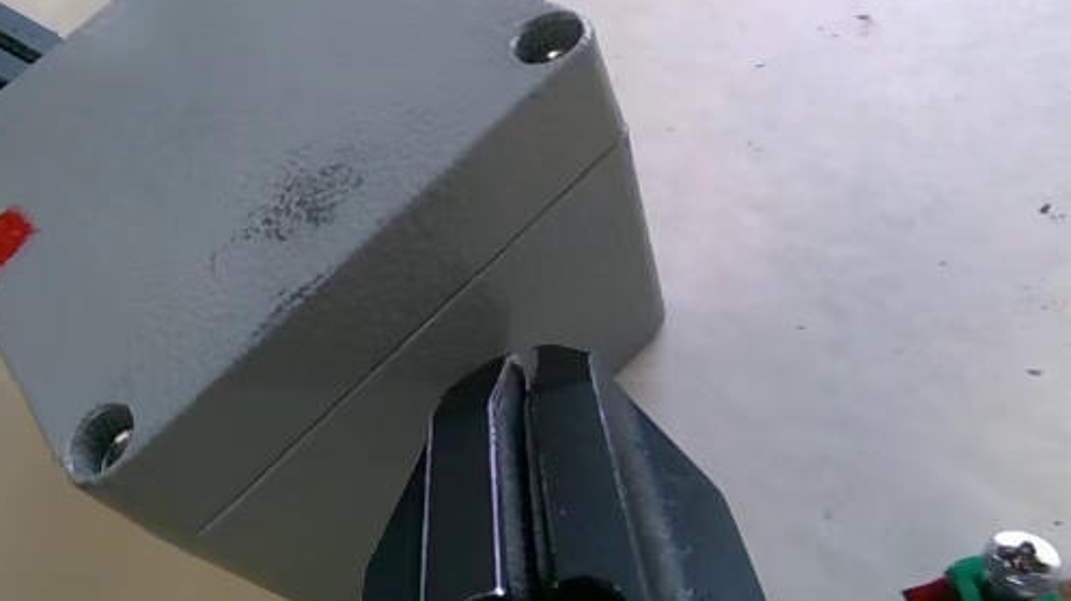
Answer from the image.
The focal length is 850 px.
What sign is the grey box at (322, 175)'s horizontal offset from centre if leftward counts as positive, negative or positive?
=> Positive.
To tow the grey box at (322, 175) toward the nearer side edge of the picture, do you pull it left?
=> Yes.
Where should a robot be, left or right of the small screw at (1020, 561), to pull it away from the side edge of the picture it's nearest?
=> Left.
